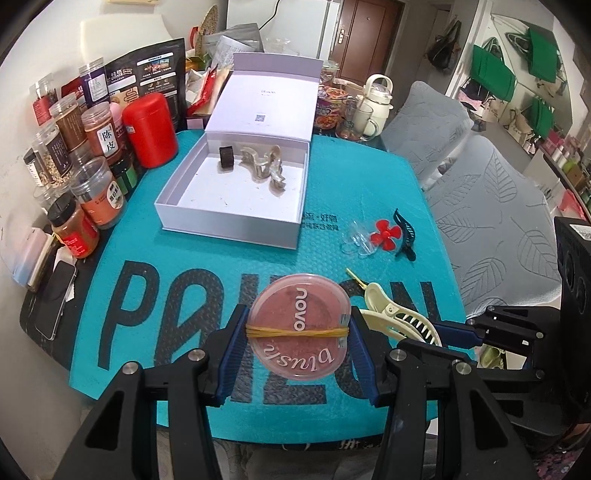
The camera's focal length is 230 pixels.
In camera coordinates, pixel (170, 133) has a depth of 0.413m.
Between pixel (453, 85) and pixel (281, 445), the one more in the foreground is pixel (281, 445).
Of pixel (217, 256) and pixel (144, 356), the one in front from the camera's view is pixel (144, 356).
